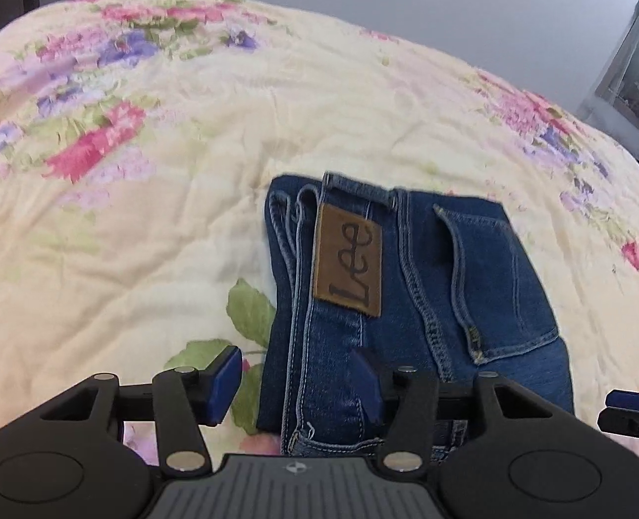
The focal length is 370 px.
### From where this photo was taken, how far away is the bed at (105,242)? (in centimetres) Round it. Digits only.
23

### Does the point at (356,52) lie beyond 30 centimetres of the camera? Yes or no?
yes

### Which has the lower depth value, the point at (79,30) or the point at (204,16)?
point at (79,30)

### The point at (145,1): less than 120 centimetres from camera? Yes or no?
yes

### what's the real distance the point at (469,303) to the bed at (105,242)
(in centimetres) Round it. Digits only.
27

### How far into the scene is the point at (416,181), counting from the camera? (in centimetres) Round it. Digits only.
39

